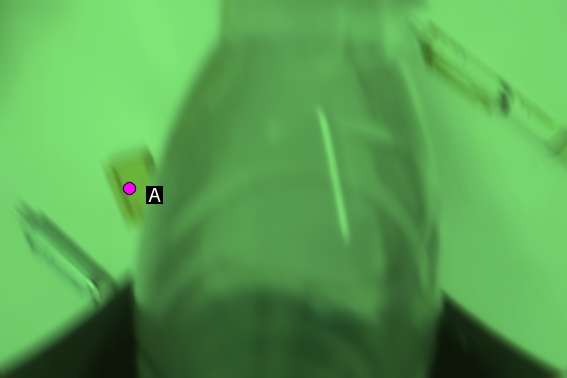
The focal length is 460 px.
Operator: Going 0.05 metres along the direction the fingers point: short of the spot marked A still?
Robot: Yes
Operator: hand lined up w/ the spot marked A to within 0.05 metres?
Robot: No
